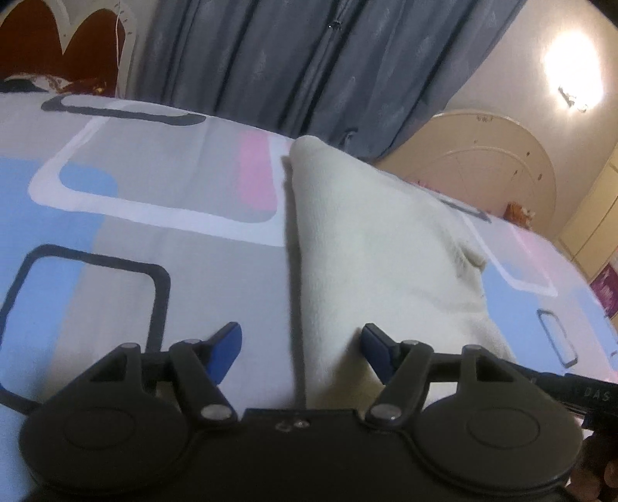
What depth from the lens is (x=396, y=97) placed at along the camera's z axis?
1057mm

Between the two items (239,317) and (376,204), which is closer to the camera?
(239,317)

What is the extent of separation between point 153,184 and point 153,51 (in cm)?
110.0

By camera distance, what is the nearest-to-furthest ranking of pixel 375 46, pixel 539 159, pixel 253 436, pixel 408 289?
1. pixel 253 436
2. pixel 408 289
3. pixel 375 46
4. pixel 539 159

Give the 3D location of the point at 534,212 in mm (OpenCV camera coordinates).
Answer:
(1816, -391, 1693)

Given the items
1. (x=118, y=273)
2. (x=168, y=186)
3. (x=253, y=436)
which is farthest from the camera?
(x=168, y=186)

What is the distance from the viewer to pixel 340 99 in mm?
1062

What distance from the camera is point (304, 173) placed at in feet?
0.83

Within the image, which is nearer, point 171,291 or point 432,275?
point 171,291

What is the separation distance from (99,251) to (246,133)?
0.26 metres

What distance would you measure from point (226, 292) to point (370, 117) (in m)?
1.18

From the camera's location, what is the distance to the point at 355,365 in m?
0.14

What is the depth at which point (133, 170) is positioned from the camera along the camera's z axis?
0.21 metres

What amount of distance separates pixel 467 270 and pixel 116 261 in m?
0.28

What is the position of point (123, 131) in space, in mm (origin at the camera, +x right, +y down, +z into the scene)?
(-199, -145, 249)

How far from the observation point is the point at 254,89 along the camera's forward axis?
1.02m

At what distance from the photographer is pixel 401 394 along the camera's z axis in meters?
0.07

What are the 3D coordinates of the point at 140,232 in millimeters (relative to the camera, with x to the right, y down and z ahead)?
(-112, -21, 175)

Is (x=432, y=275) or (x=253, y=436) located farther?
(x=432, y=275)

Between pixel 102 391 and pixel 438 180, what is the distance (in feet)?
5.57

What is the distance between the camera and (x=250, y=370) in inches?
5.69

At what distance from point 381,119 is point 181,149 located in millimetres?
1095

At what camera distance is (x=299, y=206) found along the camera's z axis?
0.23 meters
